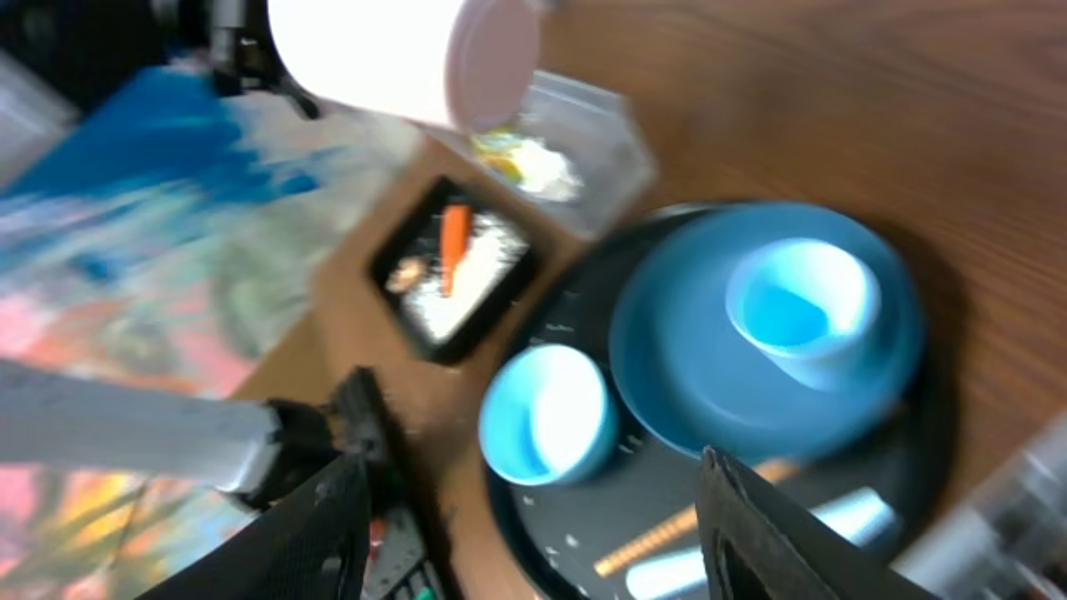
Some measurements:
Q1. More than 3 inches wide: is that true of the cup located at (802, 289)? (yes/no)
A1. yes

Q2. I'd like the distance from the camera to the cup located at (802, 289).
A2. 13.9 inches

